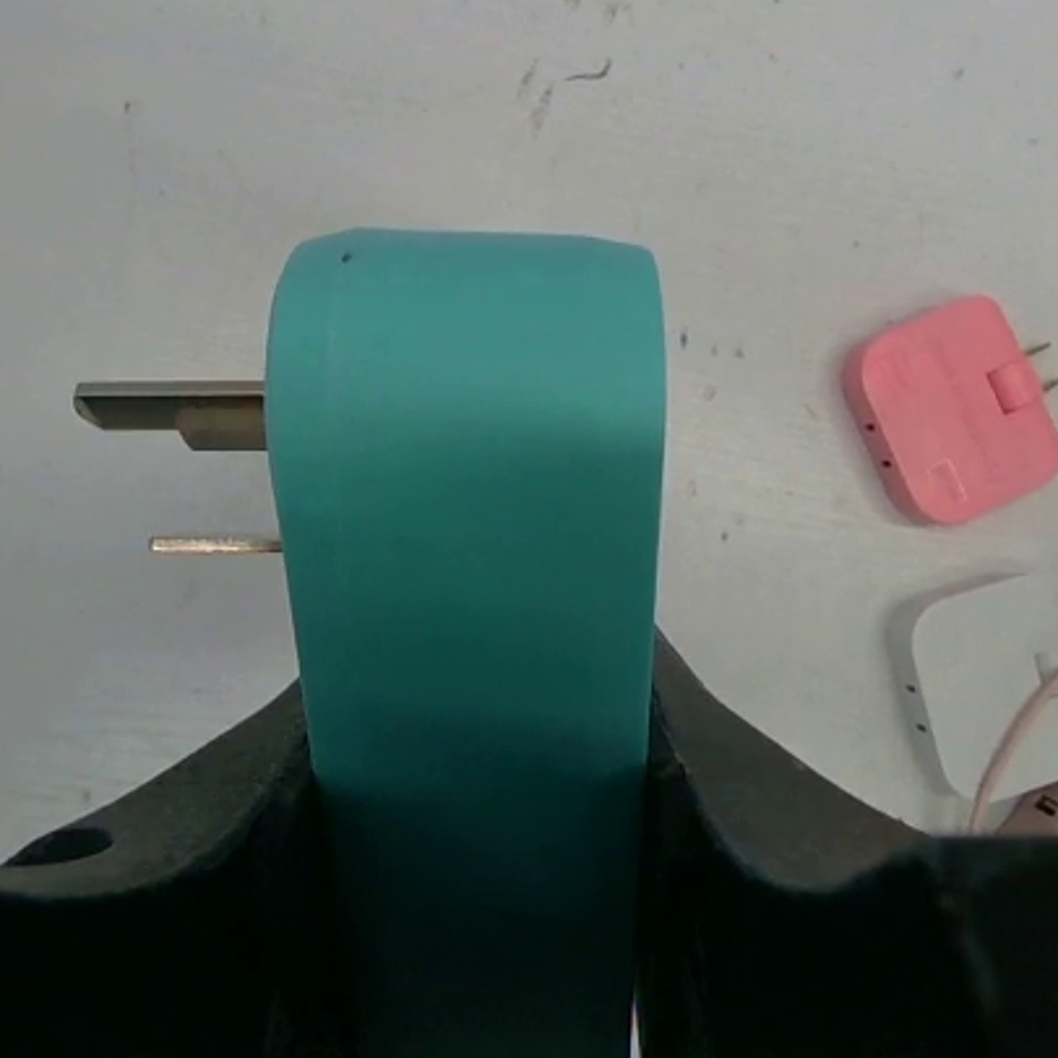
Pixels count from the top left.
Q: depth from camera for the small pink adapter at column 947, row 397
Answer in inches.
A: 12.4 in.
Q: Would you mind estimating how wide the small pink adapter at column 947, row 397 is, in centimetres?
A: 6.0 cm.
